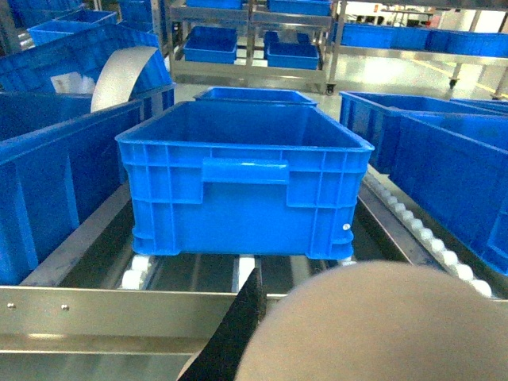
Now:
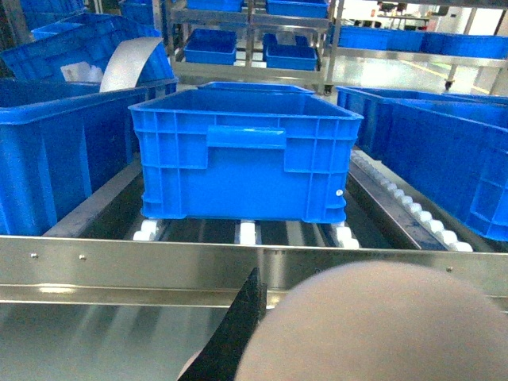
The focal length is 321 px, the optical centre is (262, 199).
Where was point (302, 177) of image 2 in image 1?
[307, 211]
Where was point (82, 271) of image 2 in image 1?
[65, 321]
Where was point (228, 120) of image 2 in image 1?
[225, 152]
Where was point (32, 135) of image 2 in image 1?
[7, 174]
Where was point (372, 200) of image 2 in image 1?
[381, 228]
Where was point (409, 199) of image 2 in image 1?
[419, 223]
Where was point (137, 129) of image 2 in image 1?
[126, 162]
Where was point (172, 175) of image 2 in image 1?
[165, 210]
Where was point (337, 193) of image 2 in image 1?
[344, 227]
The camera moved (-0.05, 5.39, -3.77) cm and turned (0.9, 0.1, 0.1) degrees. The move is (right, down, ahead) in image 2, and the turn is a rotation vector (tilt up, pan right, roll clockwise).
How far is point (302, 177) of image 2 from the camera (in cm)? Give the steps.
Same point in image 1: (307, 211)
Lens distortion: small
Corrected for the turn = (307, 211) rotated by (-0.9, -0.1, -0.1) degrees = (306, 216)
Parallax in y = 216 − 177 = 39 px
Pixels from centre = 216 − 199 = 17 px
Depth = (focal length × move down − pixels from centre × move ahead) ÷ parallax = (321 × 5.39 − 17 × (-3.77)) ÷ 39 = (1730.19 − (-64.09)) ÷ 39 = 1794.28 ÷ 39 = 46.0 cm
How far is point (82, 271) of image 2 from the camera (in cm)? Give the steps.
Same point in image 1: (65, 321)
Lens distortion: small
Corrected for the turn = (65, 321) rotated by (-0.9, -0.1, -0.1) degrees = (63, 327)
Parallax in y = 327 − 271 = 56 px
Pixels from centre = 327 − 199 = 128 px
Depth = (focal length × move down − pixels from centre × move ahead) ÷ parallax = (321 × 5.39 − 128 × (-3.77)) ÷ 56 = (1730.19 − (-482.56)) ÷ 56 = 2212.75 ÷ 56 = 39.5 cm
